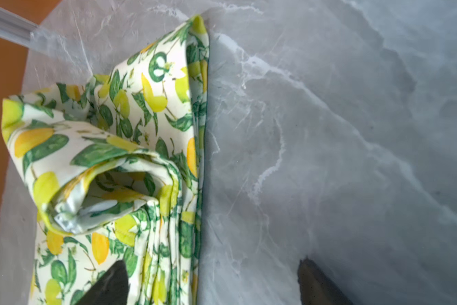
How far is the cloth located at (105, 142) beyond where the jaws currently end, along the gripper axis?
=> Close to 4.4 cm.
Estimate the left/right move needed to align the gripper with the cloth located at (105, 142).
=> 5.7 cm to the left, more or less.
